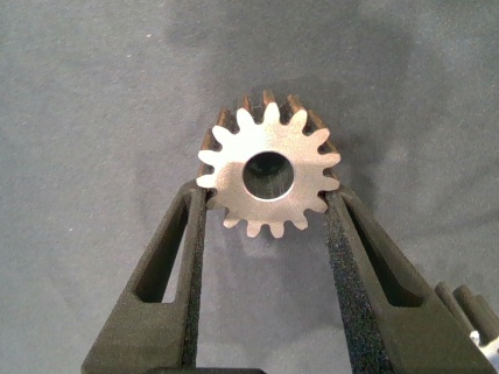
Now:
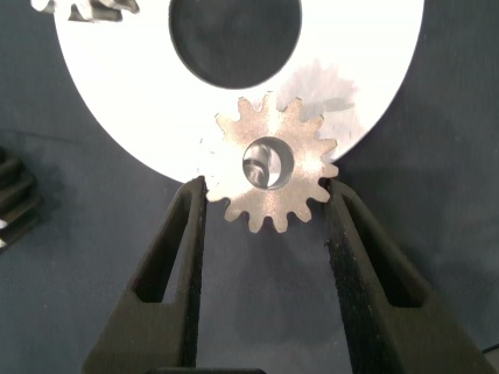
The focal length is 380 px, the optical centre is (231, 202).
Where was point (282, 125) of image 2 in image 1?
moved
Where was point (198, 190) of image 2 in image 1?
on the gripper
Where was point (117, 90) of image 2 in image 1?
out of view
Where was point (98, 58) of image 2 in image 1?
out of view
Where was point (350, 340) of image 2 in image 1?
on the gripper
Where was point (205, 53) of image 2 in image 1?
out of view
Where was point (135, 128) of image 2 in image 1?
out of view
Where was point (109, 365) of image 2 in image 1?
on the gripper
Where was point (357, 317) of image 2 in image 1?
on the gripper
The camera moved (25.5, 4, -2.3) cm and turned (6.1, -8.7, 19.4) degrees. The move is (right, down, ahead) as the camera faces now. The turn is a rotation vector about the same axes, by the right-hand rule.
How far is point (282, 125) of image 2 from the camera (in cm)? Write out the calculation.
In image 1: it moved, so can't triangulate
Depth ~ 10.8 cm
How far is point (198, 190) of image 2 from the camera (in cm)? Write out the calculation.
In image 1: it moves with the camera, so can't triangulate
Depth ~ 11.2 cm
